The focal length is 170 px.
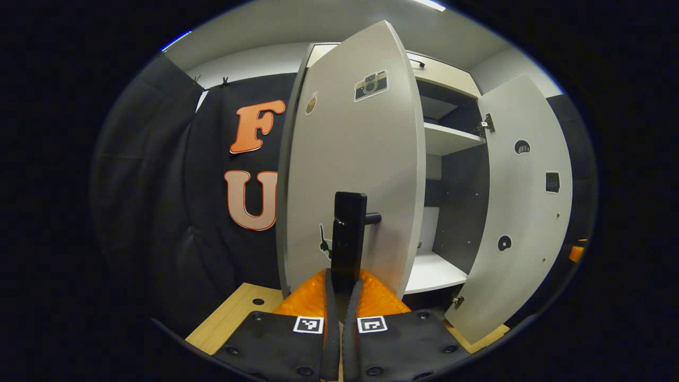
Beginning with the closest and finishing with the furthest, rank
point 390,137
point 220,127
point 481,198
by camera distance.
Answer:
point 390,137 < point 481,198 < point 220,127

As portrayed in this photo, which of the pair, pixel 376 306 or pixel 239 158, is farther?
pixel 239 158

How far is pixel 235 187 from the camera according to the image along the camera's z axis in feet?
2.117

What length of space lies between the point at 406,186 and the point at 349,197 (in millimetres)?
43

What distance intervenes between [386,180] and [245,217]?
0.704 metres

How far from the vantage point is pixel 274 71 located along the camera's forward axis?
2.046 feet

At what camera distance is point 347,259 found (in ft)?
0.372

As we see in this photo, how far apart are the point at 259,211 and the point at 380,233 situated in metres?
0.646

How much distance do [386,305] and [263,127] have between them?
2.543 ft

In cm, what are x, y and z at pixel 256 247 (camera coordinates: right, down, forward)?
(-37.8, 28.3, 67.8)

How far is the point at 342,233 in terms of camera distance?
117mm

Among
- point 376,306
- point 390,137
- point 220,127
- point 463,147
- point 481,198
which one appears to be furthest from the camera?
point 220,127

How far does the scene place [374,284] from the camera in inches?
4.17

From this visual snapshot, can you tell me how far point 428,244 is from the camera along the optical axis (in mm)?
576

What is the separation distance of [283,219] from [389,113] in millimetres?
254

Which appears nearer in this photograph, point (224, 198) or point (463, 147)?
point (463, 147)

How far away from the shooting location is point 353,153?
0.533 ft

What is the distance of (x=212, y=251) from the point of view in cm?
65.6

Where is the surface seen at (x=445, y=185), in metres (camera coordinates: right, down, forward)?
(0.395, -0.031, 0.537)

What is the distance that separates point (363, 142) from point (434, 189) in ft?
1.747

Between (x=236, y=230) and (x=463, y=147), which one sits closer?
(x=463, y=147)

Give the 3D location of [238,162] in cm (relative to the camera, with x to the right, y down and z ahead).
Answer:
(-43.8, -15.5, 64.1)

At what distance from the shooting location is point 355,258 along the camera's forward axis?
0.359ft
